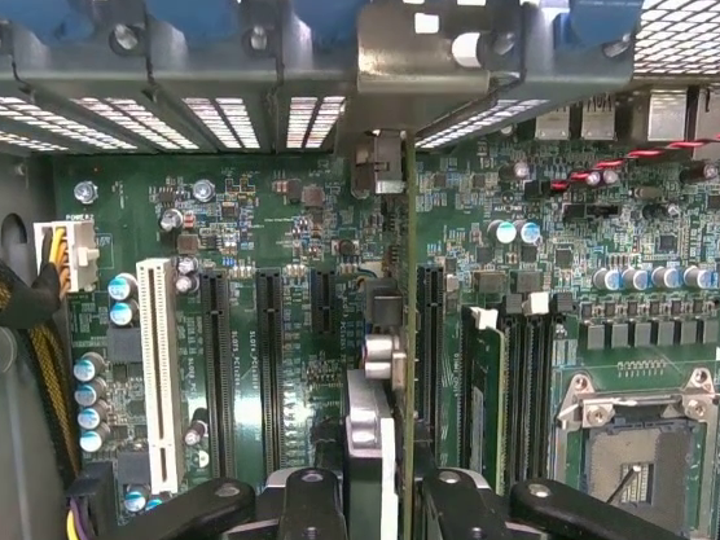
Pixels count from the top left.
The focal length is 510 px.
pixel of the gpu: (372,448)
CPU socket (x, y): (623,435)
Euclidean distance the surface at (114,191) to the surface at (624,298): 20.6 cm.
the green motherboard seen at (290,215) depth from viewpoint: 19.2 cm.
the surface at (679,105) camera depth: 17.9 cm.
